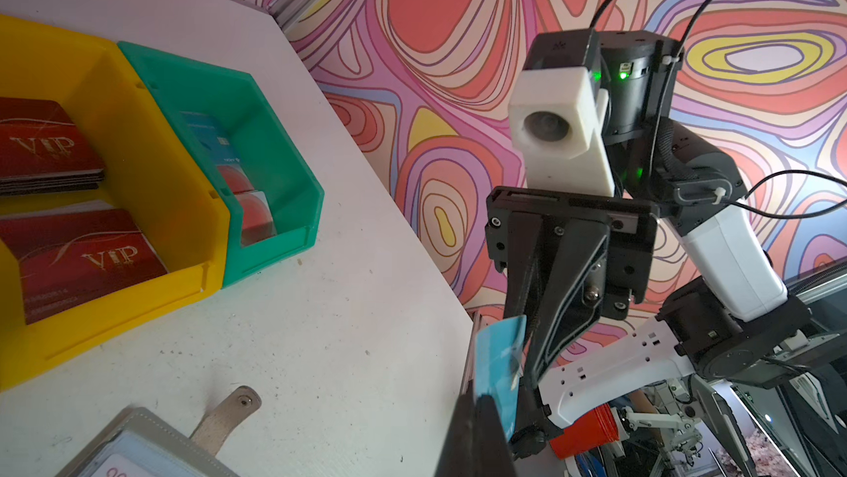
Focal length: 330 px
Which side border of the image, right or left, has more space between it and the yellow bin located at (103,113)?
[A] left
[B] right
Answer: B
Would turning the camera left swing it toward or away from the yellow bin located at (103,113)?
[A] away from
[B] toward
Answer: B
